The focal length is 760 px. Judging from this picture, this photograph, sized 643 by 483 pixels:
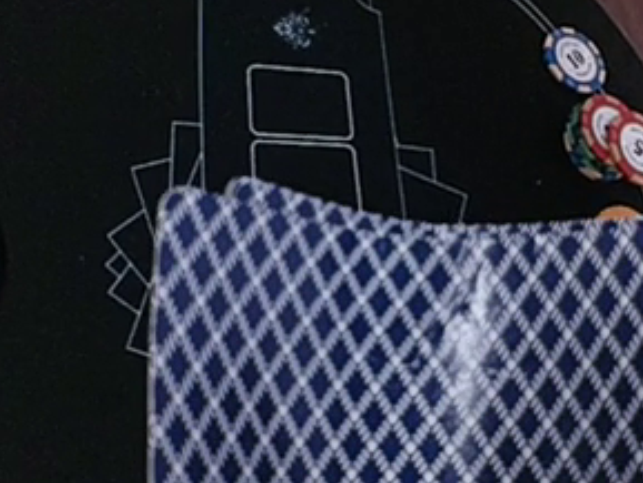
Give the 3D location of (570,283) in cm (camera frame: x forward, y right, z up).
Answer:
(7.0, 2.4, -0.4)

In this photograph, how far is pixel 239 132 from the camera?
0.31 metres

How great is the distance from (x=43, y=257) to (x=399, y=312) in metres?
0.23

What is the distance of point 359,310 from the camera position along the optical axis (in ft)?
0.22

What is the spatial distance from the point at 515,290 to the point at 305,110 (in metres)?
0.26

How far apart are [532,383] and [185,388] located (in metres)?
0.03

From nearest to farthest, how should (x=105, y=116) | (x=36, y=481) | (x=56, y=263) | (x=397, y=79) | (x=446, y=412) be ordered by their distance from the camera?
(x=446, y=412) < (x=36, y=481) < (x=56, y=263) < (x=105, y=116) < (x=397, y=79)

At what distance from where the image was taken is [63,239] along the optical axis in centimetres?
27.0

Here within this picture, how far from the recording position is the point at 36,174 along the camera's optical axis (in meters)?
0.27

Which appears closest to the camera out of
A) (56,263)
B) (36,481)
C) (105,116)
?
(36,481)

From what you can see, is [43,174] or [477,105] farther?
[477,105]

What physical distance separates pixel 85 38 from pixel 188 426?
26.6 centimetres

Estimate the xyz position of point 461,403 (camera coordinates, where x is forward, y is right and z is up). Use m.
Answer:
(0.067, 0.013, -0.015)

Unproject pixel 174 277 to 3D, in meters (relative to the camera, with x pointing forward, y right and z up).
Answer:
(0.067, -0.013, -0.003)

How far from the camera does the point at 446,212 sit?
1.078ft

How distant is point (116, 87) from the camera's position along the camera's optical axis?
0.967ft

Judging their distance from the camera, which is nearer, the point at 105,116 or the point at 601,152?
the point at 105,116

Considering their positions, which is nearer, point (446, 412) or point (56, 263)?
point (446, 412)

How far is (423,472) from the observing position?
0.07 m

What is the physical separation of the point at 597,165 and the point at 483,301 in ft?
1.03

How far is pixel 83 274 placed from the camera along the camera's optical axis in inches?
10.59

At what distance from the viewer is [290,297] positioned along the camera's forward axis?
6.8 cm
